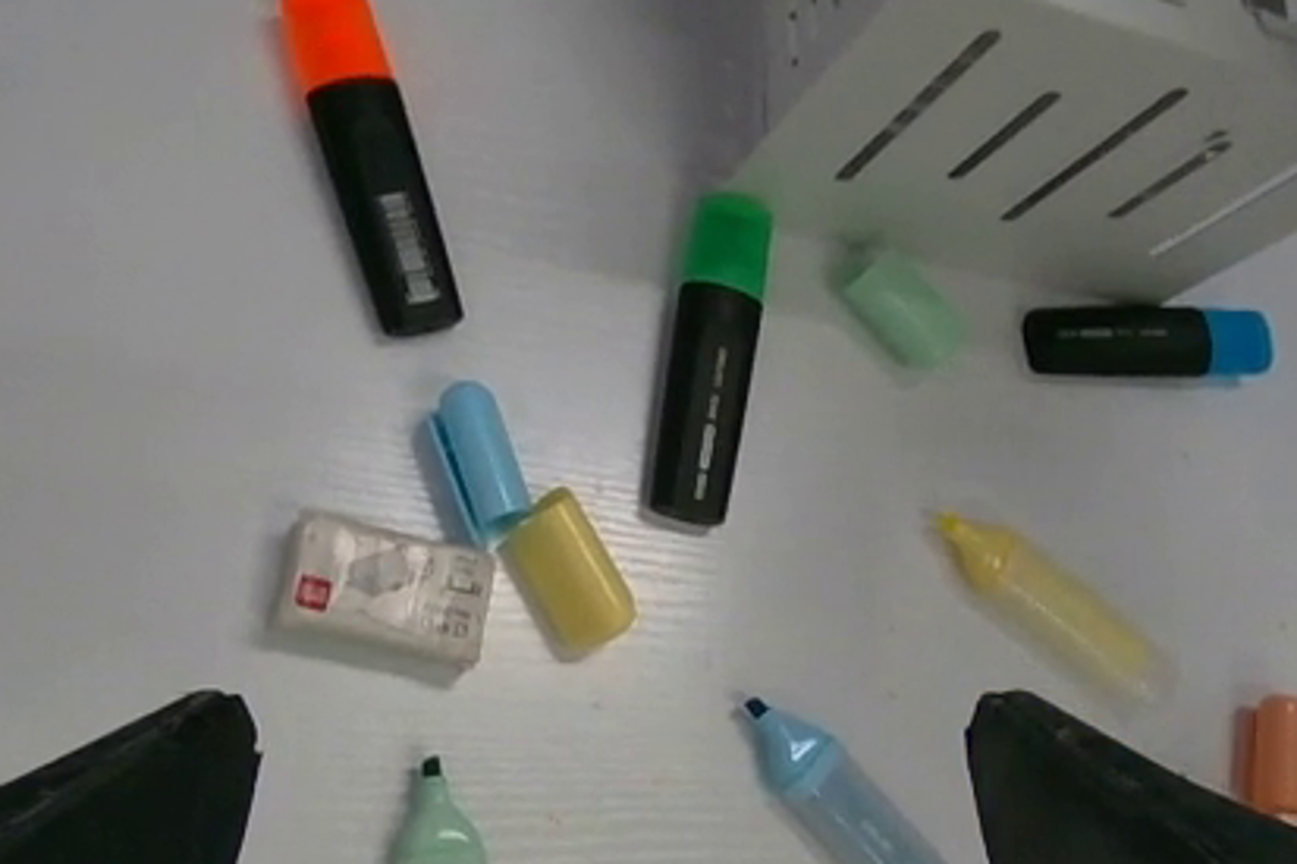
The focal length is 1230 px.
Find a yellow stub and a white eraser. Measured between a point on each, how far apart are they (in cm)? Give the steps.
Yellow stub: pixel (560, 560), depth ~ 34.0 cm
White eraser: pixel (378, 585), depth ~ 32.1 cm
Offset across the image ~ 4.7 cm
Depth offset = 34.0 - 32.1 = 1.9 cm
Total distance = sqrt(offset across the image**2 + depth offset**2) = sqrt(4.7**2 + 1.9**2) = 5.1 cm
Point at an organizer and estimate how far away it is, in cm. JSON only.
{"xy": [1091, 51], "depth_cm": 31.6}
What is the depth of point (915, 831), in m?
0.375
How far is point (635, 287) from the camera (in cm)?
38.6
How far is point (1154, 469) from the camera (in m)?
0.451
